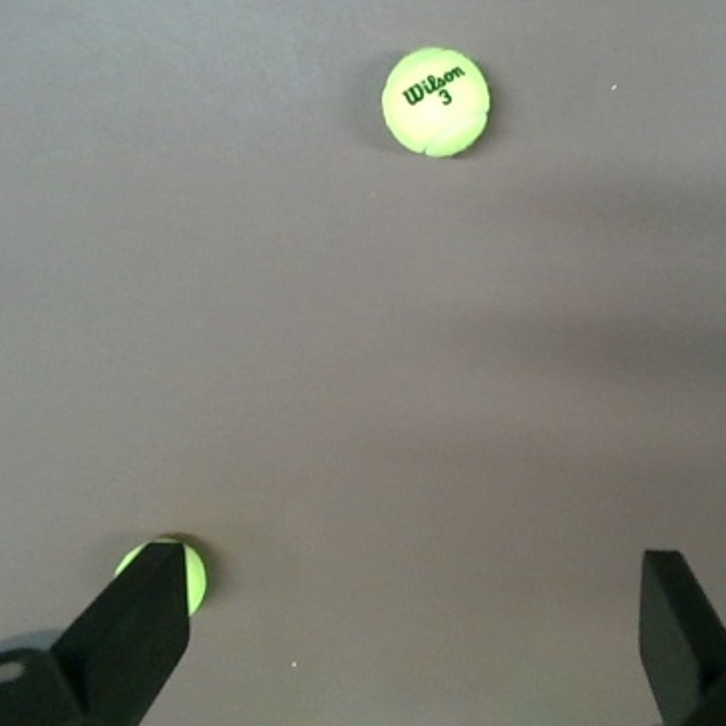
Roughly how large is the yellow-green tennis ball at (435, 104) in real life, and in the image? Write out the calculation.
Actual size ~ 6.6 cm
Opposite edges: (435, 48), (435, 156)
Size in the image = 156 - 48 = 108 px
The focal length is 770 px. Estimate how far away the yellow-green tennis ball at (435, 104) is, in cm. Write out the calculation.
Depth = focal length * actual size / size in the image = 770 * 6.6 / 108 = 47.1 cm
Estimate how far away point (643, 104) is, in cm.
53.6
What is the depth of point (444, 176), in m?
0.55
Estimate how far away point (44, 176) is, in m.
0.55
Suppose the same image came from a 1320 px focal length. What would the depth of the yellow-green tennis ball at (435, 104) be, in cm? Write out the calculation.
Depth = focal length * actual size / size in the image = 1320 * 6.6 / 108 = 80.7 cm
